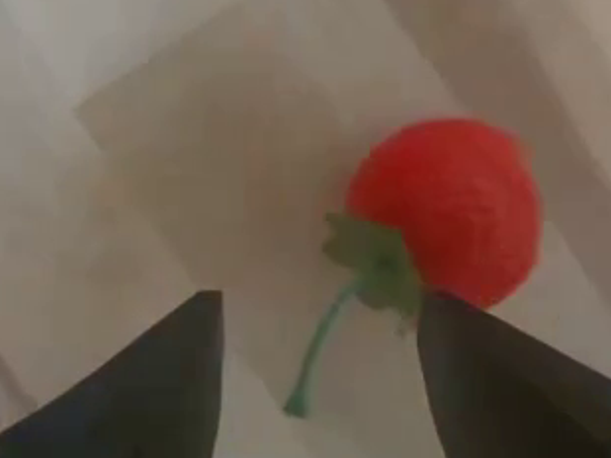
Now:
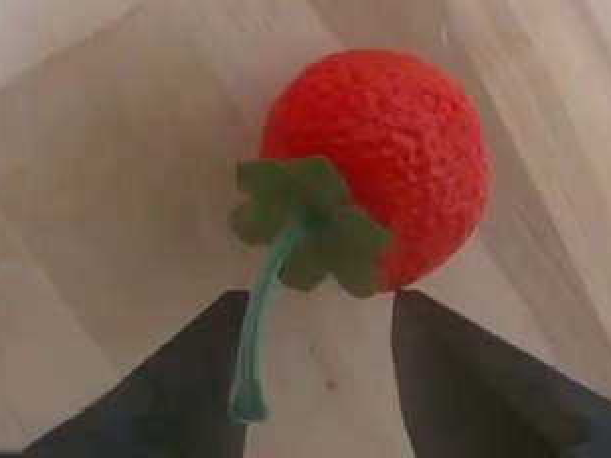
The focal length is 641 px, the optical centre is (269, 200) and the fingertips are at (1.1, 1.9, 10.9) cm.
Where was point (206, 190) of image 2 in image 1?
[296, 171]
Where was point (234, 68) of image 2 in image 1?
[317, 65]
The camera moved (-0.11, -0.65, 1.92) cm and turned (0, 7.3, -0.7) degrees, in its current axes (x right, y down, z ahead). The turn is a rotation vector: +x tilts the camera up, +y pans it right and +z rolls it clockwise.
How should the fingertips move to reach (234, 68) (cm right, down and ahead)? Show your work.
Same point in image 1: (317, 65)
Lens distortion: small
With the camera's turn undone = (317, 65) rotated by (0, -7.3, 0.7) degrees = (237, 65)
Shift in x = 237 - 234 = 3 px, too small to triangulate
Depth by eye ~ 11.9 cm
Right of the camera = (x - centre x) * depth / focal length = (234 - 269) * 11.9 / 641 = -0.6 cm
Down from the camera = (y - centre y) * depth / focal length = (68 - 200) * 11.9 / 641 = -2.5 cm
Offset = (right, down, depth) - fingertips = (-0.6, -2.5, 11.9) - (1.1, 1.9, 10.9) = (-1.7, -4.4, 1.0) cm
Would the fingertips close on that exact spot? no
